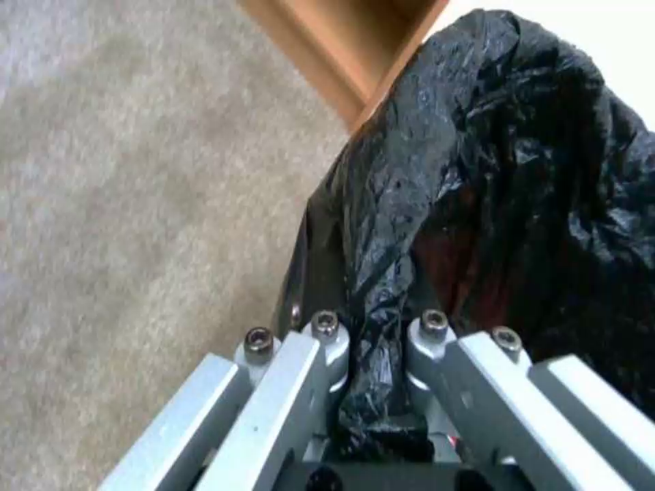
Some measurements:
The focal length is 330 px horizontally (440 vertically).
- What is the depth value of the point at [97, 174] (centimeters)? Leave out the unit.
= 35.8
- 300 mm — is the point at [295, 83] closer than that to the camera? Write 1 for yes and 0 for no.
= 0
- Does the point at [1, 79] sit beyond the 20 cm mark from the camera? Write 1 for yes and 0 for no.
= 1
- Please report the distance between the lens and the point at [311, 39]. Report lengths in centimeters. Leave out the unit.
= 54.7
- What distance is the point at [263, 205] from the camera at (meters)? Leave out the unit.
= 0.463
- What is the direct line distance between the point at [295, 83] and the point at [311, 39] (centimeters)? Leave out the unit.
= 6.1
